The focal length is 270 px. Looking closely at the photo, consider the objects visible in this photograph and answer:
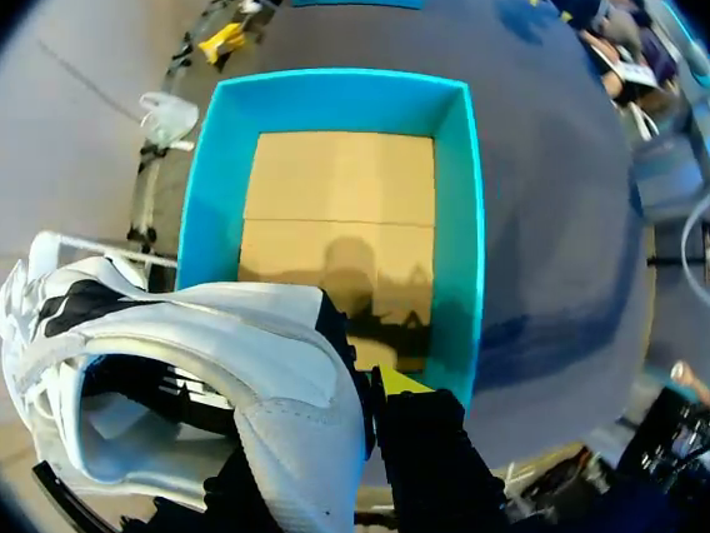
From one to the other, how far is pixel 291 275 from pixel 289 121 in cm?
22.8

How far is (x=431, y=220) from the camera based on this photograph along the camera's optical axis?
0.36 meters

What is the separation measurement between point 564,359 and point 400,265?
375 mm

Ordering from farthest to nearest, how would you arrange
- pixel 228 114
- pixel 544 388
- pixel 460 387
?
pixel 544 388
pixel 228 114
pixel 460 387

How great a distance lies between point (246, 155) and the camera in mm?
342

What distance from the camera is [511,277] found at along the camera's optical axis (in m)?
0.36

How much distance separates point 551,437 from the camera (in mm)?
352

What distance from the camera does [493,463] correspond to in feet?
1.16

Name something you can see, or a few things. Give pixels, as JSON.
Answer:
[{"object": "white shoe", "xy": [244, 372]}]

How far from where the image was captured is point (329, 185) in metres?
0.36

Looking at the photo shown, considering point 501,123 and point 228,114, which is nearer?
point 228,114

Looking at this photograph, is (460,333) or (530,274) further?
(530,274)

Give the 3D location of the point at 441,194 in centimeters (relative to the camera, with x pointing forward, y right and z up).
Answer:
(33.3, 11.6, 9.6)

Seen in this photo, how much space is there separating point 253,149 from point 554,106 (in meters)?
0.62

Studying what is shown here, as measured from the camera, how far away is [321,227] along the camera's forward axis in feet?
1.19

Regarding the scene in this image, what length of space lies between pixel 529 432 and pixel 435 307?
0.35m

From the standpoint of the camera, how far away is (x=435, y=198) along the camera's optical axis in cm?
36.2

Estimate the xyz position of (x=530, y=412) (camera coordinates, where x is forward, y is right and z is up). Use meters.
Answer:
(0.356, 0.326, -0.272)
